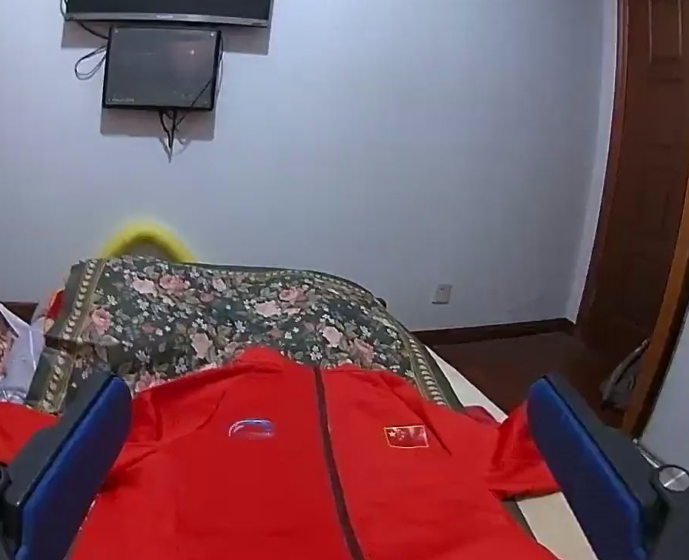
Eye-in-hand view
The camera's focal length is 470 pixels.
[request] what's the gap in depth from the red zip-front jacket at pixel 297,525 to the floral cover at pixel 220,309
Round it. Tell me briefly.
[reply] Estimated 0.5 m.
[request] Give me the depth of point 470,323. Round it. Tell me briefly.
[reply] Estimated at 2.2 m.
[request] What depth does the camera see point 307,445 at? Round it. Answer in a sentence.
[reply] It's roughly 0.6 m from the lens.
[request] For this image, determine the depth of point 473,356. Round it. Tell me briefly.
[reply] 2.1 m from the camera.
